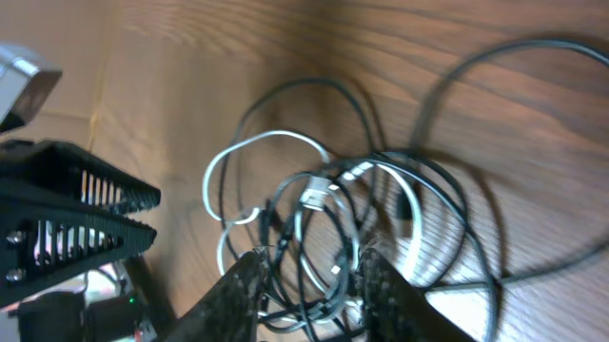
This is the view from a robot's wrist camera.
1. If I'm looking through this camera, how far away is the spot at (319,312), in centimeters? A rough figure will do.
22 cm, roughly.
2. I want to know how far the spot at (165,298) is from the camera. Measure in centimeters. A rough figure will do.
Roughly 48 cm.
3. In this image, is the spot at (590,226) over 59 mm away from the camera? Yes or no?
yes
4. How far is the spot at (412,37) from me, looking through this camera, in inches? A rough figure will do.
Roughly 8 in.
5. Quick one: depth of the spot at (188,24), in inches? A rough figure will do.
Somewhere near 18 in.
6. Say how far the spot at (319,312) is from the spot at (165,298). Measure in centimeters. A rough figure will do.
Best guess: 35 cm.
